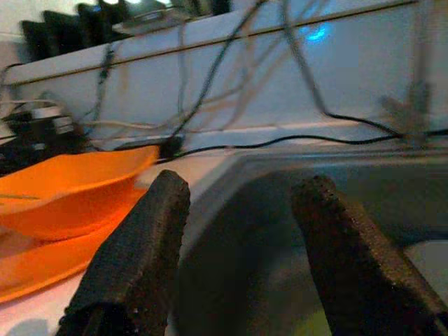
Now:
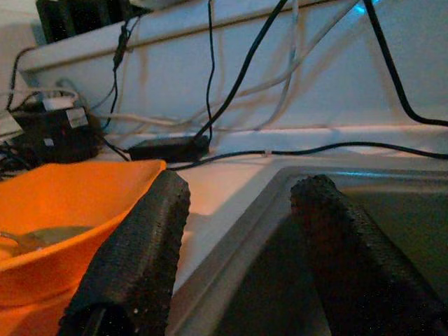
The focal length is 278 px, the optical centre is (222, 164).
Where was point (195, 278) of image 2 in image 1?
hidden
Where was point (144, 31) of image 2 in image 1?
[125, 51]
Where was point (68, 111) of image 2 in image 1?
[55, 119]
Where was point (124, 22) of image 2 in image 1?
[107, 44]
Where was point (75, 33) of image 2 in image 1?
[59, 52]
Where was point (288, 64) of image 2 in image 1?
[241, 77]
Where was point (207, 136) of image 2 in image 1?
[180, 137]
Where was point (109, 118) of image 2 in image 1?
[92, 125]
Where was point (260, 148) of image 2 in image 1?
[223, 144]
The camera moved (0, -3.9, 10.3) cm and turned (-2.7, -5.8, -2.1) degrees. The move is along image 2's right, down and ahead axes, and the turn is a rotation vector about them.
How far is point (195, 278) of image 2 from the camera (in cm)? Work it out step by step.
In image 1: hidden, so can't triangulate
Depth ≈ 20.3 cm
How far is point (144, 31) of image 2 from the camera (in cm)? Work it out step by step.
In image 1: (125, 51)
Lens distortion: small
With the camera's turn undone = (125, 51) rotated by (2.7, 5.8, 2.1) degrees = (158, 36)
Parallax in x = 158 - 144 = 14 px
Pixels from centre = 158 - 222 = -64 px
Depth = (focal length × move right - pixels from centre × move ahead) / parallax = (278 × 0 - (-64) × 10.3) / 14 = (0 - (-659.2)) / 14 = 659.2 / 14 = 47.1 cm
